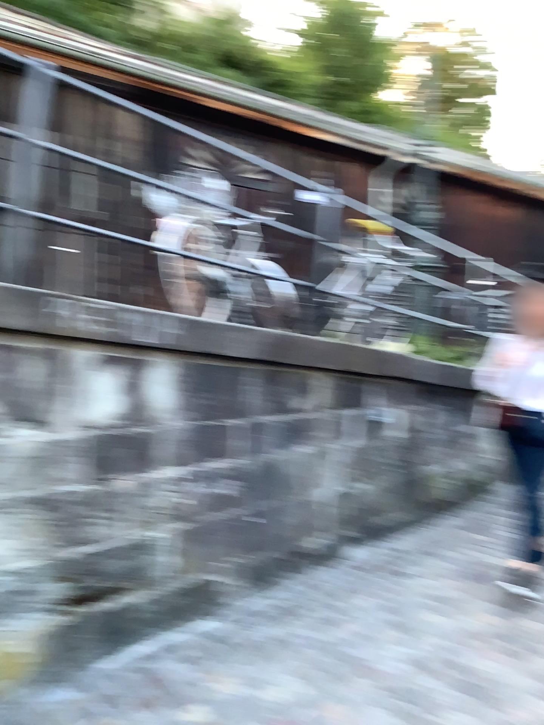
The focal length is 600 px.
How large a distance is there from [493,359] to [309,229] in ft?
4.53

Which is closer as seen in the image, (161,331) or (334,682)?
(334,682)

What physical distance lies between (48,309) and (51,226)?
0.47 meters

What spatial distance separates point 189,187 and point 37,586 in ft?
7.47

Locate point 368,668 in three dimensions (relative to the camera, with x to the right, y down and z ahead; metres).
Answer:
(0.42, 1.34, 2.58)

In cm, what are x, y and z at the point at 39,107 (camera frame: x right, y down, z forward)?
(-97, -104, 253)

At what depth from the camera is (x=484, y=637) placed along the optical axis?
2854 millimetres

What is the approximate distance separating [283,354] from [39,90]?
176cm

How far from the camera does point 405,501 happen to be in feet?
14.5

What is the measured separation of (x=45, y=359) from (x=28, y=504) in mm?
581

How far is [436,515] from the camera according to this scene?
447cm

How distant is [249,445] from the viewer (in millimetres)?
3301

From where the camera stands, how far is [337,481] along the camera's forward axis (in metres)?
3.88

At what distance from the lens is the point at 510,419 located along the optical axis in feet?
11.6

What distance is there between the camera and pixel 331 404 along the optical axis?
3818 millimetres

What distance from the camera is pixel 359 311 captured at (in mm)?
4641

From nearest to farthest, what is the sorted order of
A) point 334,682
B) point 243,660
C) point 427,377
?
1. point 334,682
2. point 243,660
3. point 427,377

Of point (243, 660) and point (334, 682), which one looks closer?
point (334, 682)

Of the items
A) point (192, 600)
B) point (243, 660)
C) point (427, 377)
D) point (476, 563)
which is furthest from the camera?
point (427, 377)

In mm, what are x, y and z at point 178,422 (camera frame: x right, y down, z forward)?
(-452, 330, 2947)

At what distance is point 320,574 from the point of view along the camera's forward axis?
3.58 metres

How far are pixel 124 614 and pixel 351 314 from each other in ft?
8.74

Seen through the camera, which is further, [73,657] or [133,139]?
[133,139]
